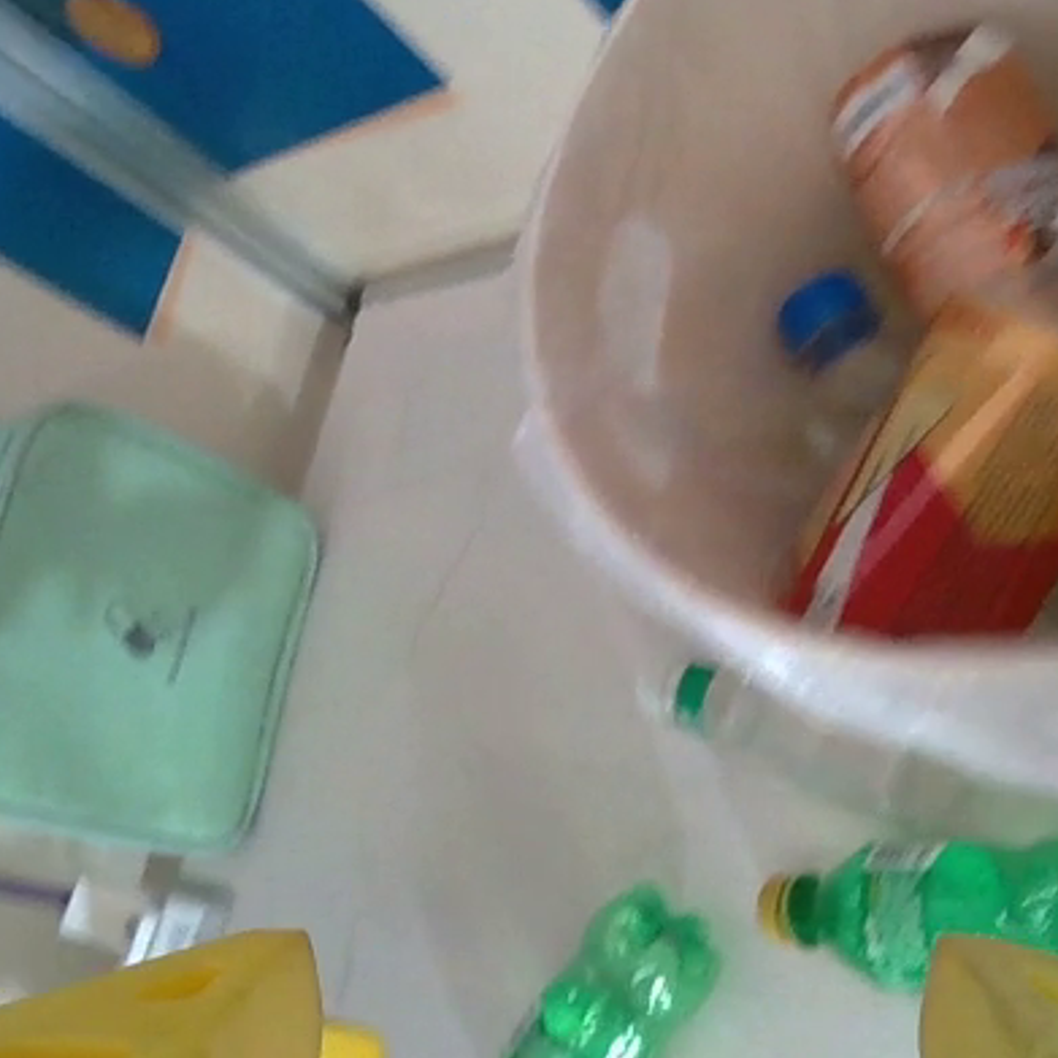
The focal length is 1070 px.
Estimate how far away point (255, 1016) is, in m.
0.079
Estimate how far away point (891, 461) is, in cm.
25.6
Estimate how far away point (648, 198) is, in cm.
30.5
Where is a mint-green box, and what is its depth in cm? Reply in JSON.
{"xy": [98, 629], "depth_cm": 65.5}
